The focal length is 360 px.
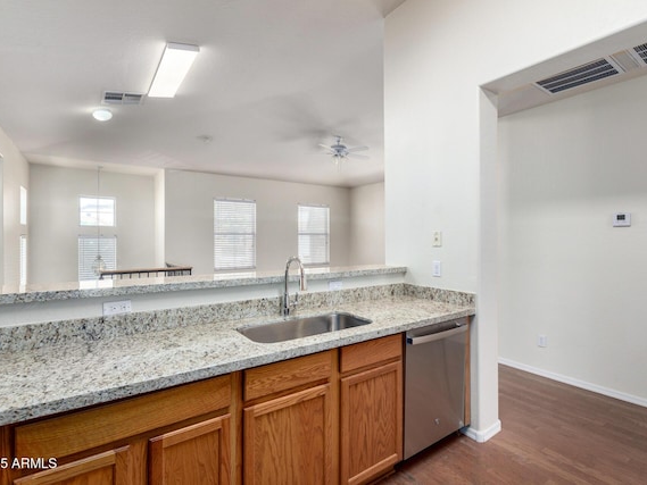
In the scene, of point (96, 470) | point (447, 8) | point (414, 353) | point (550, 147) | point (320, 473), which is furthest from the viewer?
point (550, 147)

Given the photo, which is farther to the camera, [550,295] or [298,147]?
[298,147]

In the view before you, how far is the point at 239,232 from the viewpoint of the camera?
787 cm

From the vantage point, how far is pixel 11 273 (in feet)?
16.7

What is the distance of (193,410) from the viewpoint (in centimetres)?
128

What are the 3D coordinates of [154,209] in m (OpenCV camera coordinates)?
(-3.62, -0.71, 7.83)

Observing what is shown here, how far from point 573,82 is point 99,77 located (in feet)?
13.2

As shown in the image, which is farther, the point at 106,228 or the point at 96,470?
the point at 106,228

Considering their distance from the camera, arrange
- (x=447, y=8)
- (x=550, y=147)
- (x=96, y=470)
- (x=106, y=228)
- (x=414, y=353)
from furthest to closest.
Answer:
(x=106, y=228), (x=550, y=147), (x=447, y=8), (x=414, y=353), (x=96, y=470)

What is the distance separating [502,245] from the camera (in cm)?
366

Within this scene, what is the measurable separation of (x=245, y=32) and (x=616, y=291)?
11.8 feet

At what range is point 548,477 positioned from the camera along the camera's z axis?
6.16 feet

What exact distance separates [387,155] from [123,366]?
2266mm

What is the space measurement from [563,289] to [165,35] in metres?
3.92

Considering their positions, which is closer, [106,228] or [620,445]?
[620,445]

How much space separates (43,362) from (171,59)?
2514mm

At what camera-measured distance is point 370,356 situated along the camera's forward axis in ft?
5.77

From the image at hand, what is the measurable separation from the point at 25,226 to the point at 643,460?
839 centimetres

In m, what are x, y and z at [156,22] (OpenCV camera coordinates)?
(-1.14, -1.52, 2.51)

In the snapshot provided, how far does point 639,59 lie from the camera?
2.39 metres

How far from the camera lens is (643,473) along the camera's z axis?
6.21ft

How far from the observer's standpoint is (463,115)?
227cm

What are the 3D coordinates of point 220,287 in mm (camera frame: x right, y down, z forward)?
(-545, 242, 1917)
